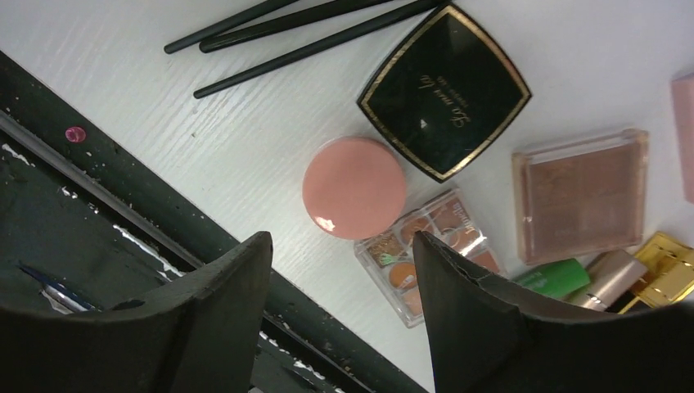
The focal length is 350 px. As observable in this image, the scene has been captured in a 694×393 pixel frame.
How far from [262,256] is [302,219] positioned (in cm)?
7.9

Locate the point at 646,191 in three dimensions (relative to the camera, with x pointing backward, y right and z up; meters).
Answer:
(-0.202, 0.174, 0.004)

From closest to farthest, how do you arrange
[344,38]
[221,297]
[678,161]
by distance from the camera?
1. [221,297]
2. [344,38]
3. [678,161]

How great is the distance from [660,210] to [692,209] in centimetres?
1.8

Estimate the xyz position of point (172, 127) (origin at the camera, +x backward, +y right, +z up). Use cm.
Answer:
(-19.0, -9.3, 3.8)

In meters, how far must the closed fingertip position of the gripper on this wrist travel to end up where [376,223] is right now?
0.05

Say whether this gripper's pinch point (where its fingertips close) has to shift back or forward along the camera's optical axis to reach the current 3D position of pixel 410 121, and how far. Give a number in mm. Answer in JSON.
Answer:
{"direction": "forward", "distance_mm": 22}

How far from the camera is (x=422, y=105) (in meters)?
0.17

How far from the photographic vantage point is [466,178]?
199 millimetres

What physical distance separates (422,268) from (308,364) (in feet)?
0.49

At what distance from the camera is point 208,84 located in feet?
0.60

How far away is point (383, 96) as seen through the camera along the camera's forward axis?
0.17m

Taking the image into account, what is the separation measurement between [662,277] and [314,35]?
0.23 m

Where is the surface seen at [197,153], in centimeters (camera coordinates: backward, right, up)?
(-19.5, -8.1, 2.4)

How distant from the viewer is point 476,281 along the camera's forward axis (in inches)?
3.56

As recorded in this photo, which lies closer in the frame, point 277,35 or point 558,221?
point 277,35

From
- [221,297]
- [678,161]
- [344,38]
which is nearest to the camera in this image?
[221,297]

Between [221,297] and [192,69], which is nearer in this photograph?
[221,297]

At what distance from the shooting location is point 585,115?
18.8 cm

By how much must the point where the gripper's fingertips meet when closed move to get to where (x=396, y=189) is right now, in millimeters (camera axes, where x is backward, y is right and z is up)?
(-39, 29, 21)

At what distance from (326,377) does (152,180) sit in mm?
174

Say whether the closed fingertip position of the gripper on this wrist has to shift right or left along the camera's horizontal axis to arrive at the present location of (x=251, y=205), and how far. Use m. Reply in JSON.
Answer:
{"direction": "left", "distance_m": 0.053}

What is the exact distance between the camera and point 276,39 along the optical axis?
6.91 inches

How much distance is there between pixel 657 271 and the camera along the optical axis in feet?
0.66

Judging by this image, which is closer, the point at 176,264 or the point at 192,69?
the point at 192,69

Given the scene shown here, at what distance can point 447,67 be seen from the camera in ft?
0.54
